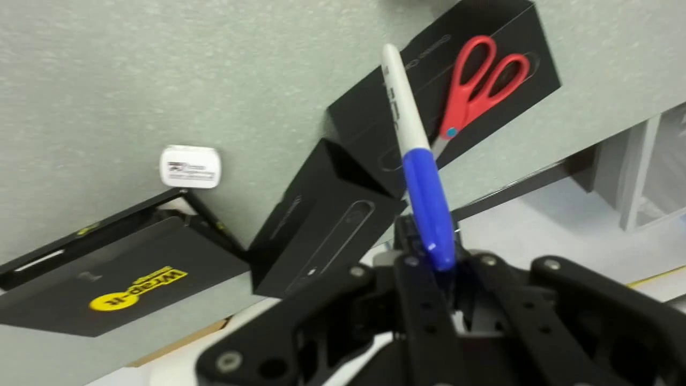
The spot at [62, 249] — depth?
Roughly 44.7 centimeters from the viewpoint.

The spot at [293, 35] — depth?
Roughly 37.5 centimeters from the viewpoint.

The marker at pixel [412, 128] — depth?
Roughly 16.3 centimeters from the viewpoint.

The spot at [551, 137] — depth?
Roughly 55.4 centimeters from the viewpoint.

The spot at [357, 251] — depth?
Roughly 49.0 centimeters from the viewpoint.

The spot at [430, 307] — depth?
Roughly 9.6 centimeters from the viewpoint.

